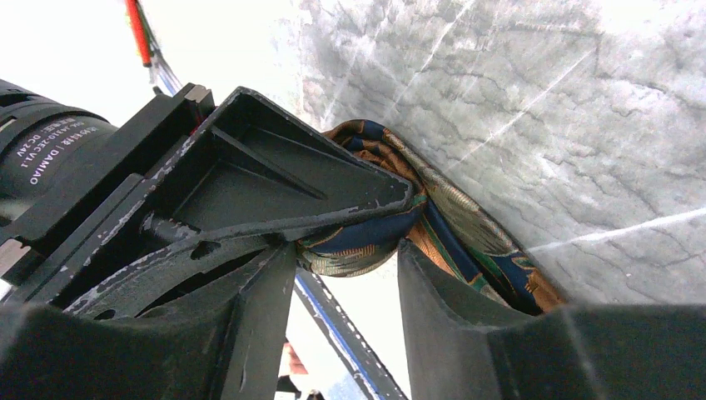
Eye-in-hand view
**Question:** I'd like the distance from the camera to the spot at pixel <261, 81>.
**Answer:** I'd estimate 0.260 m.

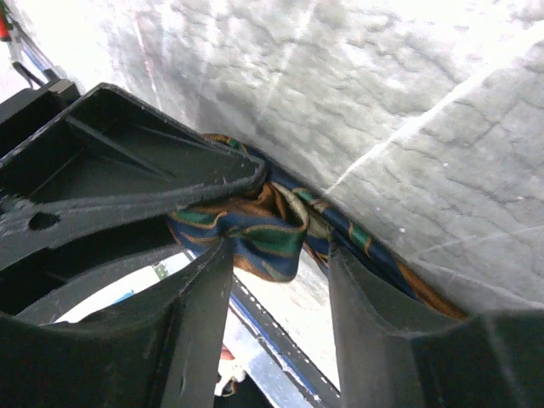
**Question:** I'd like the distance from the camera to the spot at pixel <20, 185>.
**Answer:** I'd estimate 0.140 m.

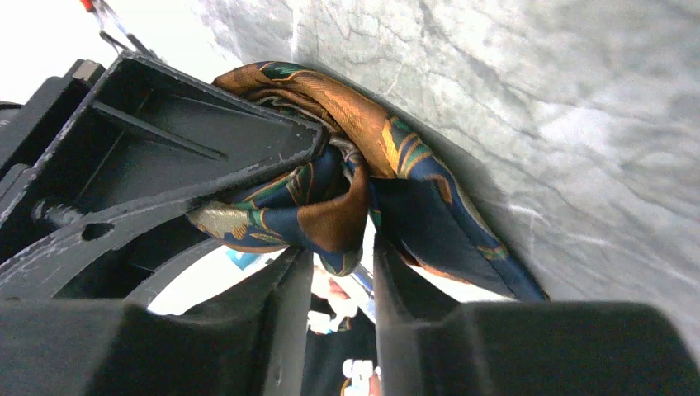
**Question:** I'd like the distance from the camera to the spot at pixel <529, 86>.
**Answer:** I'd estimate 0.060 m.

